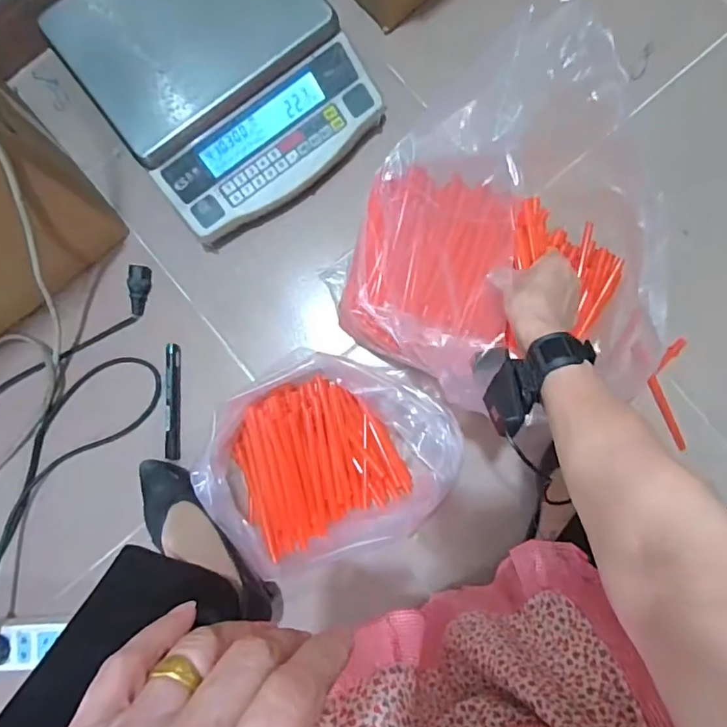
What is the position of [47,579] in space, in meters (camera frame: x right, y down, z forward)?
(-0.401, 0.274, 0.670)

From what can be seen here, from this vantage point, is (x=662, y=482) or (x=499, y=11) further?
(x=499, y=11)

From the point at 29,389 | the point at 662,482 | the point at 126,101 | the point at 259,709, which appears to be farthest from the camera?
the point at 29,389

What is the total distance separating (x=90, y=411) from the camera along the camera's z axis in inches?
27.00

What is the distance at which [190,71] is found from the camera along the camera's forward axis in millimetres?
596

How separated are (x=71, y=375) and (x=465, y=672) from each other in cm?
59.2

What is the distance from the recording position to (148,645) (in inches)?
7.75

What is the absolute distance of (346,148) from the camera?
652 millimetres

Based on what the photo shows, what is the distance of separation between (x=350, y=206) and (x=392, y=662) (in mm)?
524

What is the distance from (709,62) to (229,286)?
67.5 centimetres

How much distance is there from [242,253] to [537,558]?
1.639 feet

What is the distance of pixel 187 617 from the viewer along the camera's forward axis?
21.6 centimetres

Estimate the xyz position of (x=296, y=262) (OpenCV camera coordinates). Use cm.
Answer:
(-8.7, -13.2, 67.9)

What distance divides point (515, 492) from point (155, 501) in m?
0.432

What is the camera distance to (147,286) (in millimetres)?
674

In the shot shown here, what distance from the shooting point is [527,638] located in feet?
1.667

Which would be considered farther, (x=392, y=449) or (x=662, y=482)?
(x=392, y=449)

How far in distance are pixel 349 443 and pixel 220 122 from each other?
406 millimetres

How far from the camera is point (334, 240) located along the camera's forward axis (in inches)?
26.74

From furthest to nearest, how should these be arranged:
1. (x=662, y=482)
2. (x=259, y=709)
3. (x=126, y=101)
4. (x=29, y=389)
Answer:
(x=29, y=389), (x=126, y=101), (x=662, y=482), (x=259, y=709)

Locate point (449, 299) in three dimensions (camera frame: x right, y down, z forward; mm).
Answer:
(91, -68, 546)

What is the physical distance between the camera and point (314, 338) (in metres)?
0.687

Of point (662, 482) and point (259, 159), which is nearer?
point (662, 482)
